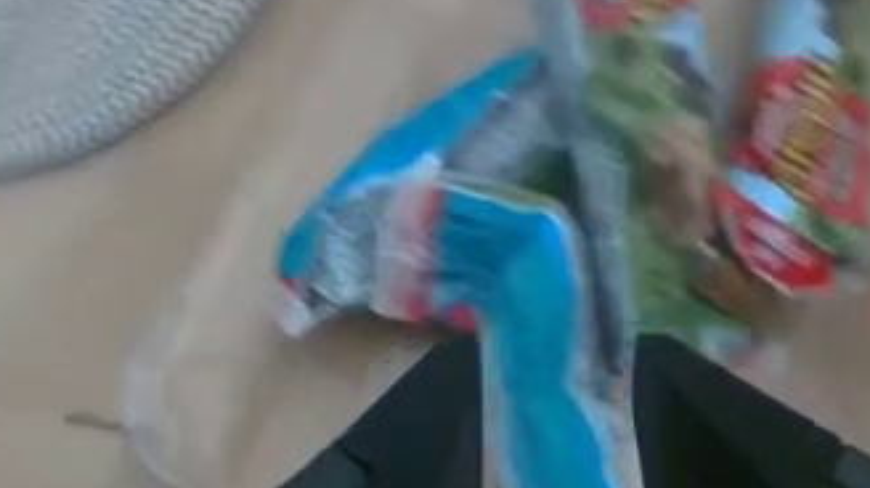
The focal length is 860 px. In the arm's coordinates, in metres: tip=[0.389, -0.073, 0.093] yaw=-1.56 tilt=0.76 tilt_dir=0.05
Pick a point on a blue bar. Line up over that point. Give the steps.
Blue bar: at (481, 287)
Spot straight below the gripper: (534, 469)
Offset right in the image: about -0.011 m
Offset up in the image: about 0.038 m
Image right, in the arm's axes = (cos(yaw), sin(yaw)) = (cos(-1.56), sin(-1.56)) = (0.011, -1.000)
Image up, in the arm's axes = (-sin(yaw), cos(yaw)) = (1.000, 0.011)
Move = offset right * image right + offset up * image up = -0.011 * (0.011, -1.000) + 0.038 * (1.000, 0.011) = (0.038, 0.011) m
Goal = tip + move = (0.389, -0.073) + (0.038, 0.011) = (0.427, -0.062) m
Distance to move = sqrt(0.038^2 + 0.011^2) = 0.040 m
Lined up before moving (within 0.02 m)? 0.040 >= 0.02, so no
